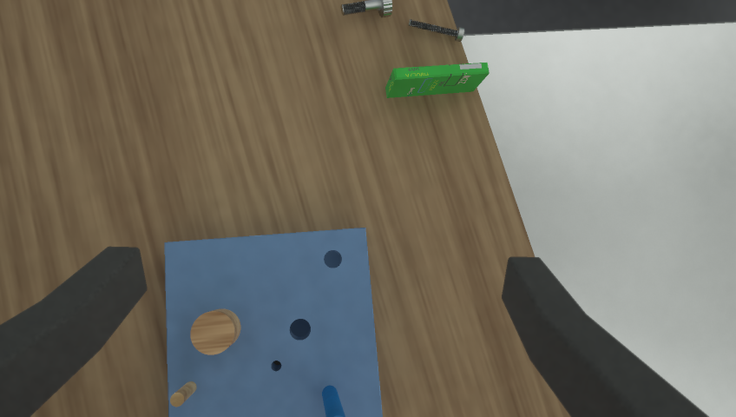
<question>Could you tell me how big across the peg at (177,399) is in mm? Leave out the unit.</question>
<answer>5</answer>
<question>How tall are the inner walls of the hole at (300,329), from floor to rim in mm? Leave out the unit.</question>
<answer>16</answer>
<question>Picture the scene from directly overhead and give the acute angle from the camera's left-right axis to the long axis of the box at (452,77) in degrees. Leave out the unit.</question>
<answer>8</answer>
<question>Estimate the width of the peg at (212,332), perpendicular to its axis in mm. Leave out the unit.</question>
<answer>18</answer>
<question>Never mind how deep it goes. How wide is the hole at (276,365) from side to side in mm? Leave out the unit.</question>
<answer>5</answer>
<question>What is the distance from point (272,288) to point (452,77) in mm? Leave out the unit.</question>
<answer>140</answer>
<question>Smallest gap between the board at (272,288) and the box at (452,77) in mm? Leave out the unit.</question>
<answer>76</answer>
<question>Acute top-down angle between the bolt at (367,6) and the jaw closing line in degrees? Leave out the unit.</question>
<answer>16</answer>
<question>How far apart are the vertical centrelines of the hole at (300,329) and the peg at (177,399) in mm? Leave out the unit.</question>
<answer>54</answer>
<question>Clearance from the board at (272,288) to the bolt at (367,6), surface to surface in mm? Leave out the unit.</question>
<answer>119</answer>
